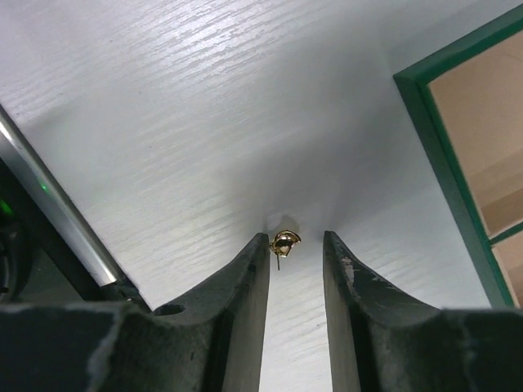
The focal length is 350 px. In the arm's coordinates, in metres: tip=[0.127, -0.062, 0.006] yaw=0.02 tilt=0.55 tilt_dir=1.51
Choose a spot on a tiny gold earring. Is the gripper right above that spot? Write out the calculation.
Tiny gold earring: pixel (287, 238)
Where the gripper would land: (294, 241)
Gap right in the image ≈ -0.003 m
Gap up in the image ≈ 0.001 m
Image right, in the arm's axes = (cos(yaw), sin(yaw)) = (cos(0.02), sin(0.02)) = (1.000, 0.020)
Image up, in the arm's axes = (-sin(yaw), cos(yaw)) = (-0.020, 1.000)
Move = gap right · image right + gap up · image up = -0.003 · (1.000, 0.020) + 0.001 · (-0.020, 1.000) = (-0.003, 0.001) m
Target = tip + move = (0.127, -0.062) + (-0.003, 0.001) = (0.124, -0.061) m
Length of the move = √((-0.003)² + 0.001²) = 0.003 m
Lined up (within 0.02 m)? 0.003 < 0.02, so yes
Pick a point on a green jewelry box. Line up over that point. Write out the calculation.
Green jewelry box: pixel (520, 98)
Where the gripper would land: (294, 241)
Gap right in the image ≈ 0.084 m
Gap up in the image ≈ 0.058 m
Image right, in the arm's axes = (cos(yaw), sin(yaw)) = (cos(0.02), sin(0.02)) = (1.000, 0.020)
Image up, in the arm's axes = (-sin(yaw), cos(yaw)) = (-0.020, 1.000)
Move = gap right · image right + gap up · image up = 0.084 · (1.000, 0.020) + 0.058 · (-0.020, 1.000) = (0.083, 0.060) m
Target = tip + move = (0.127, -0.062) + (0.083, 0.060) = (0.210, -0.002) m
Length of the move = √(0.083² + 0.060²) = 0.102 m
Lined up to begin with (within 0.02 m)? 0.102 ≥ 0.02, so no
